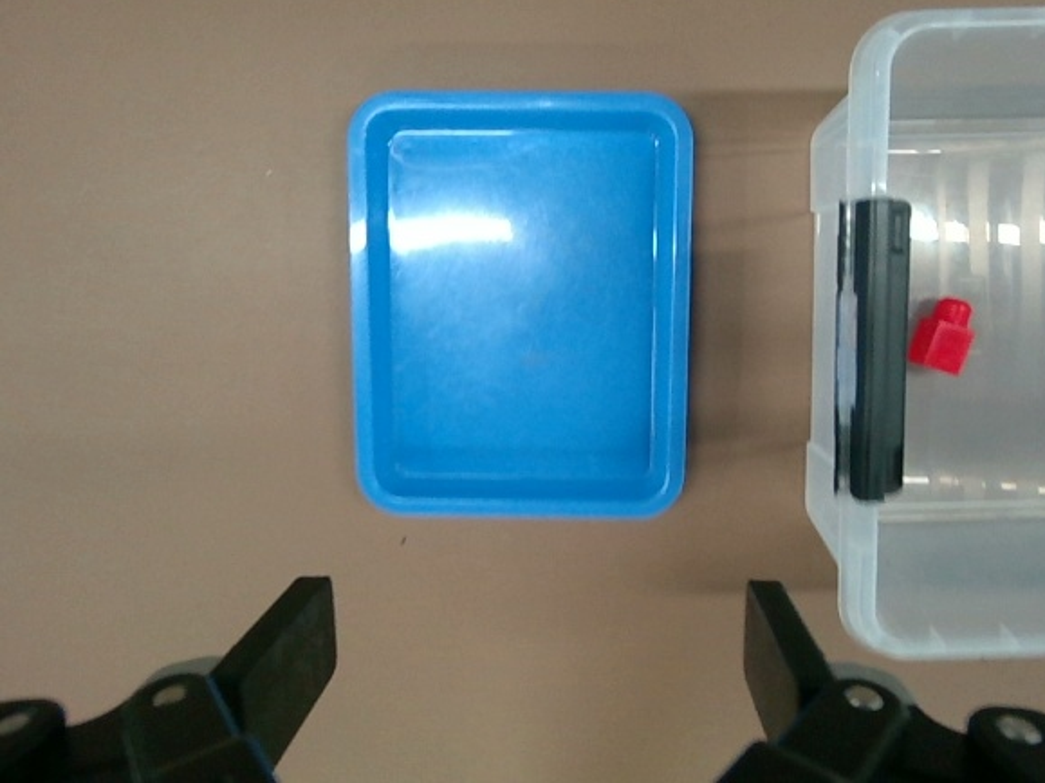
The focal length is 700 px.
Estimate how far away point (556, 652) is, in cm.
61.1
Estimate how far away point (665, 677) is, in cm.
61.4
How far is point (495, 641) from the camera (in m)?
0.610
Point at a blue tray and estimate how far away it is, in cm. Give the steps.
Pixel: (524, 323)
Edges: (521, 92), (521, 515)
Apparent size = 515 − 92 = 423 px
Real size ≈ 33.2 cm
Depth = focal length × real size ÷ apparent size = 700 × 33.2 ÷ 423 = 54.9 cm
